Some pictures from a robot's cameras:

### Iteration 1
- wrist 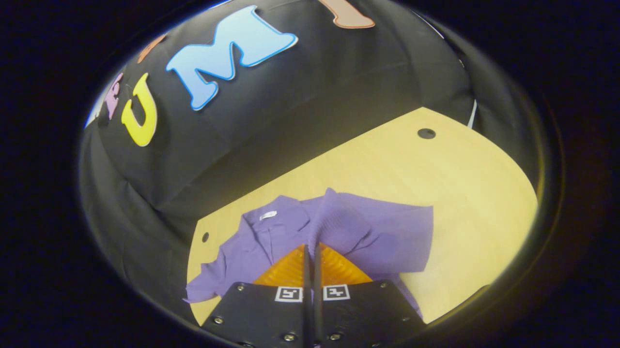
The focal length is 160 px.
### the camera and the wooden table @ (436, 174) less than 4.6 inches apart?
No.

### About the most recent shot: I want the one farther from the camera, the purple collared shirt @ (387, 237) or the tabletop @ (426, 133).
The tabletop is farther.


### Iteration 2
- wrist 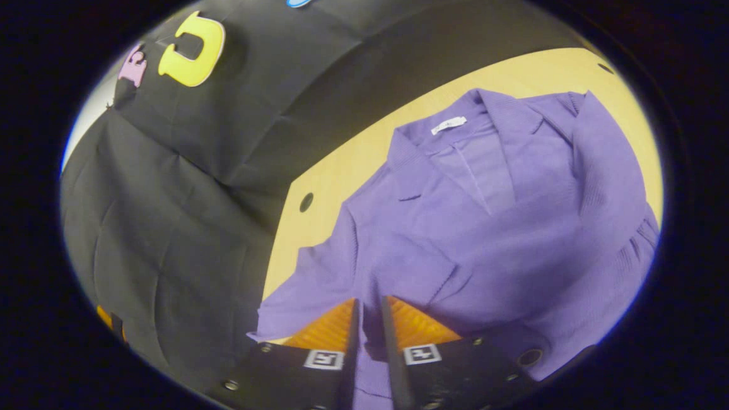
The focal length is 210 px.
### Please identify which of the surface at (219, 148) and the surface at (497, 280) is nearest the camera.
The surface at (497, 280) is closest.

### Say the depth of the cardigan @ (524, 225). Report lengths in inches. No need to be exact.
I'd say 5 inches.

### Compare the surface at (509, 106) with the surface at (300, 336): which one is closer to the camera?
Closer: the surface at (300, 336)


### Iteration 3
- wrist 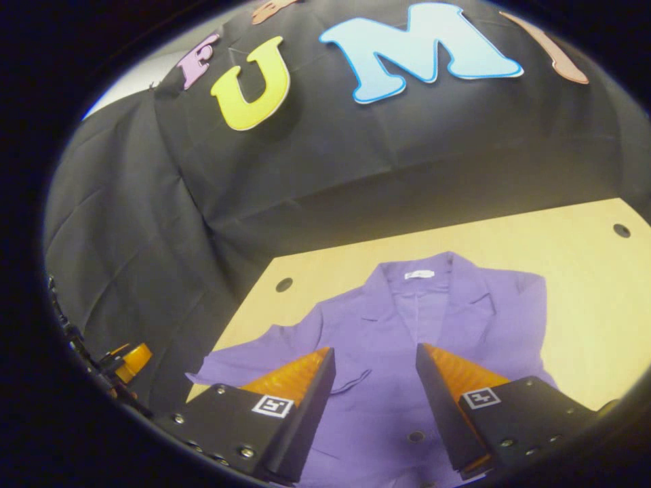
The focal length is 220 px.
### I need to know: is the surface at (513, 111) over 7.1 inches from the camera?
Yes.

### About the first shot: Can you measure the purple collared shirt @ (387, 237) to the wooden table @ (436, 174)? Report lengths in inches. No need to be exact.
It's about 8 inches.


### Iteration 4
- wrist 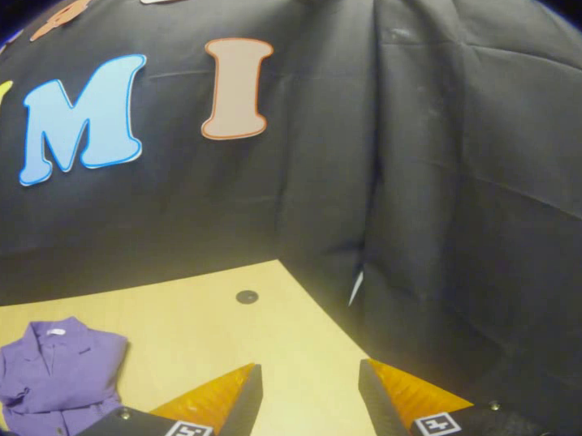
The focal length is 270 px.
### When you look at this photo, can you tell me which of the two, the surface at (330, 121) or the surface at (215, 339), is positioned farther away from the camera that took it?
The surface at (330, 121) is farther.

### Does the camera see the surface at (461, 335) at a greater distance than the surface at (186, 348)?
Yes.

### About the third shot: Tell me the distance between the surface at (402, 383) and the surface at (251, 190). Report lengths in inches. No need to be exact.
Around 27 inches, point to point.

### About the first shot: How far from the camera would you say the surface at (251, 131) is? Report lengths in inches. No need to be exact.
Maybe 17 inches.

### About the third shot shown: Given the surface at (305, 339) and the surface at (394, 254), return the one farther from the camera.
That would be the surface at (394, 254).

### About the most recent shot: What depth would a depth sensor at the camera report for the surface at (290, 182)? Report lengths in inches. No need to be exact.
Close to 30 inches.

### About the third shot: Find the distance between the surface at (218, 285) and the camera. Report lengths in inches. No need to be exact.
The depth is 39 inches.

